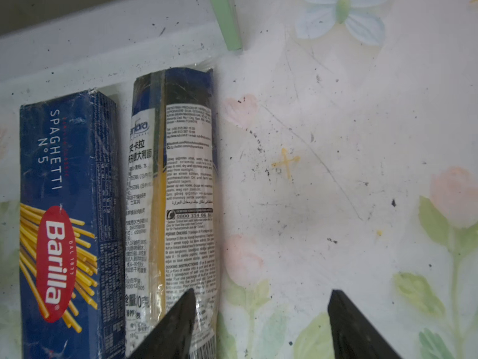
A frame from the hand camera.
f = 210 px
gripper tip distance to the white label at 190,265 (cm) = 8.0
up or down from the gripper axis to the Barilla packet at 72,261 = down
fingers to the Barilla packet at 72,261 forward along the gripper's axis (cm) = 5.9
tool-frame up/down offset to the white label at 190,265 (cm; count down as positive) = 3.3
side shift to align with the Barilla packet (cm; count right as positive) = -15.5
